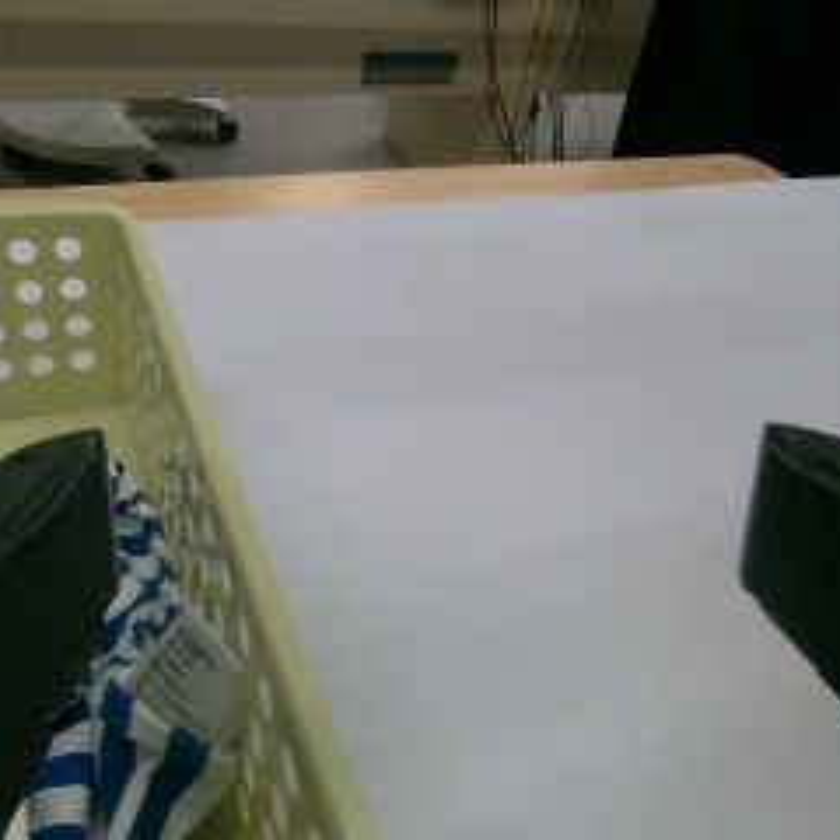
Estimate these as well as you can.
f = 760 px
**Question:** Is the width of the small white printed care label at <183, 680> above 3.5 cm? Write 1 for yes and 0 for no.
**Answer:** 0

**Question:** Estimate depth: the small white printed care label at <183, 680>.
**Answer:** About 168 mm.

